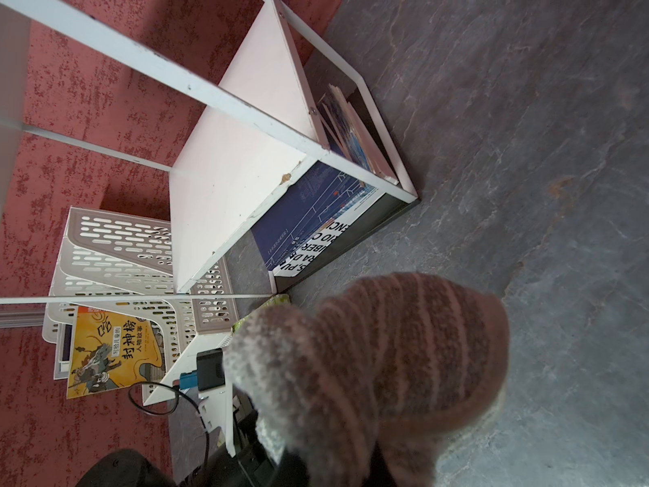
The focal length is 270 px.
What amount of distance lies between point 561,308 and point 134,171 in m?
0.722

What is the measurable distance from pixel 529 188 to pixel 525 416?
0.190 m

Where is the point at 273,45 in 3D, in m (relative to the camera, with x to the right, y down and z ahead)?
(-0.049, -0.178, 0.261)

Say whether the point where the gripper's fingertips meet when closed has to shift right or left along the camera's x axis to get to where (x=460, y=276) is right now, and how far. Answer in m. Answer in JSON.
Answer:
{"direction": "right", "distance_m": 0.142}

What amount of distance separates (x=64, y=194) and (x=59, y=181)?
31mm

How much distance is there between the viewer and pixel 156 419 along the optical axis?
2.645 ft

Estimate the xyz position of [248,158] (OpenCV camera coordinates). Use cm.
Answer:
(-7.6, -7.9, 27.2)

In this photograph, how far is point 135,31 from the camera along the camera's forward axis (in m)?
0.413

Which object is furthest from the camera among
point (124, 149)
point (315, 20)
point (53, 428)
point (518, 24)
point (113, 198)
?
point (53, 428)

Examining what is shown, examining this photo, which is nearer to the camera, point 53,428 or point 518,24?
point 518,24

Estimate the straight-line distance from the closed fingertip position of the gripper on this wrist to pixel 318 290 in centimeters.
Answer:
33.3

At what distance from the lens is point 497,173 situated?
27.3 centimetres

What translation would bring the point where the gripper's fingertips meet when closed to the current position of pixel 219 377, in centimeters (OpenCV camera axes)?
(-10.6, 7.5, 17.9)

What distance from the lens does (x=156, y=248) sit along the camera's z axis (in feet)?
1.812

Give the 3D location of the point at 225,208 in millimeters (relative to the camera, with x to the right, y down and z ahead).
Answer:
(-105, -35, 292)

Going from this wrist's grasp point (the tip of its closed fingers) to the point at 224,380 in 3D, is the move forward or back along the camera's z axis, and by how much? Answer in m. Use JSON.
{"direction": "forward", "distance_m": 0.180}

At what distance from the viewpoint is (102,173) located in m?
0.555

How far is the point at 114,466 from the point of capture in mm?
233

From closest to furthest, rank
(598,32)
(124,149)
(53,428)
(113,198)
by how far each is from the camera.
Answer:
1. (598,32)
2. (124,149)
3. (113,198)
4. (53,428)

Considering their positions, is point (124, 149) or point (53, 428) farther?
point (53, 428)

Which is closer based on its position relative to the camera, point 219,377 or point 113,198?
point 219,377

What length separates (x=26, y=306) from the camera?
740mm

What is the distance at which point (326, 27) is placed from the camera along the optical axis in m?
0.486

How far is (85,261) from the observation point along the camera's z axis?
0.535 metres

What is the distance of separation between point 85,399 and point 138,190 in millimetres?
554

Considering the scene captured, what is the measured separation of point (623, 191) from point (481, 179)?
104mm

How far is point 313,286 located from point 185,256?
18.7cm
